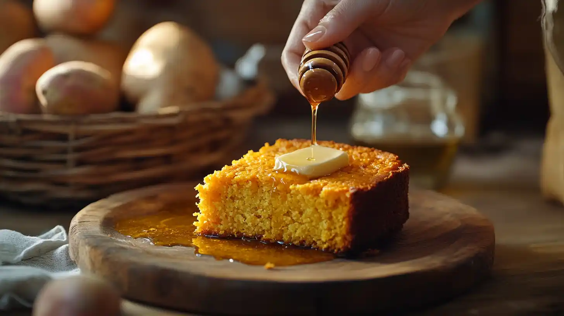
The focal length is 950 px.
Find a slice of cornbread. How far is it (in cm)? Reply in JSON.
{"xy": [305, 200], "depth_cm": 47.3}
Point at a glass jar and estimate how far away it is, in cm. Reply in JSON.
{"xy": [412, 126], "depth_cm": 68.1}
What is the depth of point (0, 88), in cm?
58.0
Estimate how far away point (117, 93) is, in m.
0.614
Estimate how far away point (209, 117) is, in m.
0.606
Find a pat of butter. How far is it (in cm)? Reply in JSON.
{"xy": [312, 161], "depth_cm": 49.3}
